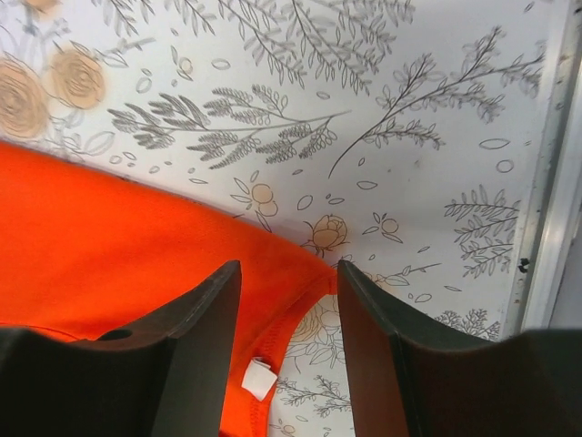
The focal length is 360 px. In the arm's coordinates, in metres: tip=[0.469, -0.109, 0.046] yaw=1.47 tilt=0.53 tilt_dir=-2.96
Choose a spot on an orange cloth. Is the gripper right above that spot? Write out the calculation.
Orange cloth: at (100, 248)
Spot straight below the gripper: (300, 235)
Gap right in the picture ≈ -0.111 m
Gap up in the picture ≈ -0.014 m
Picture right, in the arm's axes = (cos(yaw), sin(yaw)) = (cos(1.47), sin(1.47)) = (0.101, 0.995)
Picture up, in the arm's axes = (-sin(yaw), cos(yaw)) = (-0.995, 0.101)
Move = gap right * picture right + gap up * picture up = -0.111 * (0.101, 0.995) + (-0.014) * (-0.995, 0.101) = (0.003, -0.112) m
Goal = tip + move = (0.469, -0.109) + (0.003, -0.112) = (0.472, -0.221) m
Distance to move = sqrt(0.003^2 + (-0.112)^2) = 0.112 m
Lined up (within 0.02 m)? 0.112 >= 0.02, so no
